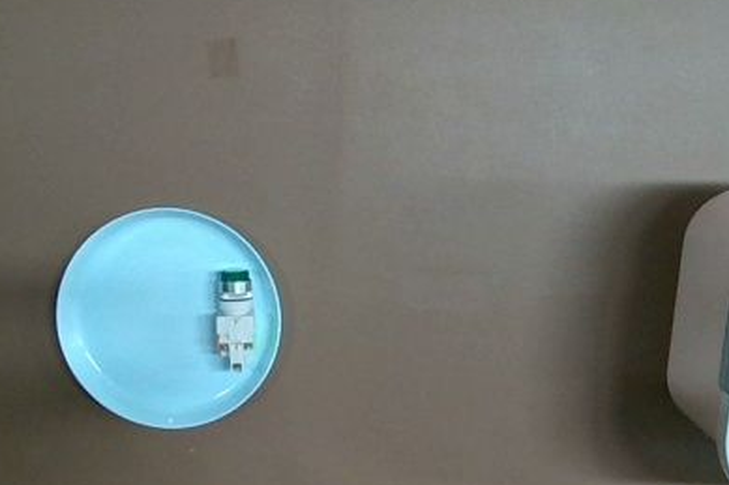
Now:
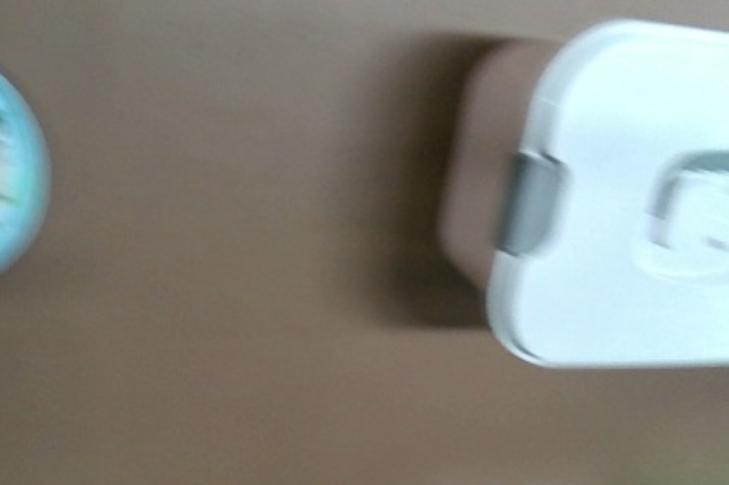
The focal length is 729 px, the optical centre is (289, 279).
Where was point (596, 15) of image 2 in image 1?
out of view
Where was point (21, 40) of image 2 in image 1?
[268, 215]
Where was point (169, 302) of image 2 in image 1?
[391, 443]
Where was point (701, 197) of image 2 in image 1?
out of view
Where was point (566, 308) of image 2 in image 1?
out of view
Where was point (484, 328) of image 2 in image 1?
[727, 483]
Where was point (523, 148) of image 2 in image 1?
out of view
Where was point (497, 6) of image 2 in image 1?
[707, 155]
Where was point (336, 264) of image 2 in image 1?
[554, 410]
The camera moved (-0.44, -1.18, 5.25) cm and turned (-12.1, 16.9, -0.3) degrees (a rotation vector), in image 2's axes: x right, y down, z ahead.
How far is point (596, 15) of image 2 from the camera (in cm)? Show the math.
Same point in image 1: out of view, so can't triangulate
Estimated depth: about 60.1 cm
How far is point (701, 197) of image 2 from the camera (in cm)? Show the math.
Same point in image 1: out of view, so can't triangulate
Estimated depth: about 50.6 cm
